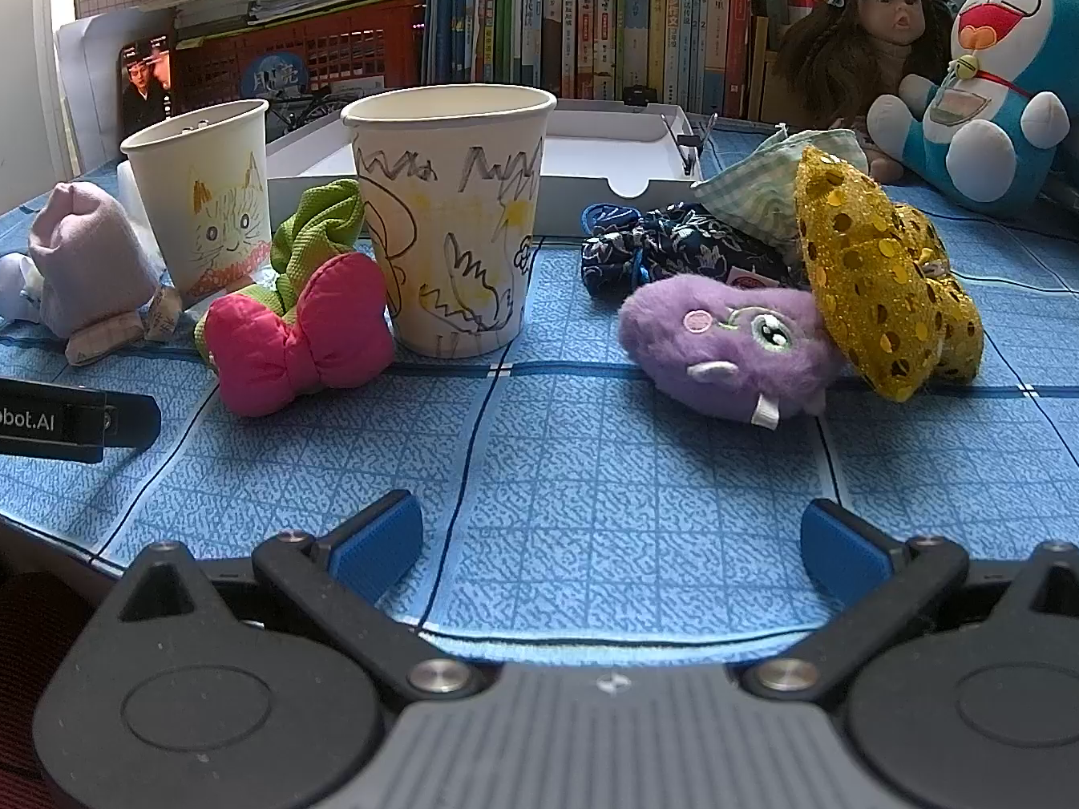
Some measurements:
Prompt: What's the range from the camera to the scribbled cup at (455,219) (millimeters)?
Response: 185 mm.

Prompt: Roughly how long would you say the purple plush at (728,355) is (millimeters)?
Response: 73 mm.

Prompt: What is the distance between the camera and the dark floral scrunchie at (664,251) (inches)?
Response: 9.8 in.

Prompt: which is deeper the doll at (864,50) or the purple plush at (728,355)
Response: The doll.

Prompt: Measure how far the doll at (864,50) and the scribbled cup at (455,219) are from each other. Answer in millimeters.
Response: 487 mm.

